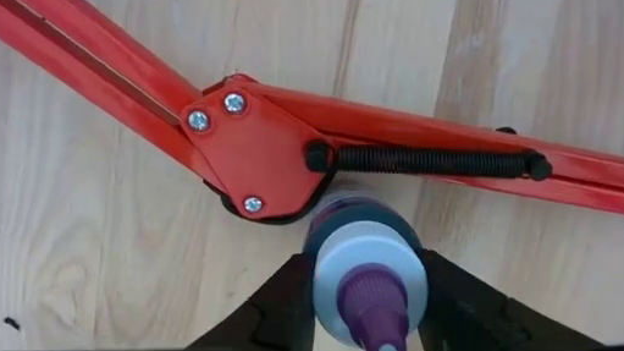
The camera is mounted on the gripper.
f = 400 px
depth from camera for the surface at (268, 109)
13.5cm
depth from camera for the surface at (534, 214)
18.6cm
depth from camera for the surface at (347, 333)
8.9cm
depth from camera for the surface at (564, 171)
15.0cm
depth from camera for the surface at (186, 272)
18.7cm
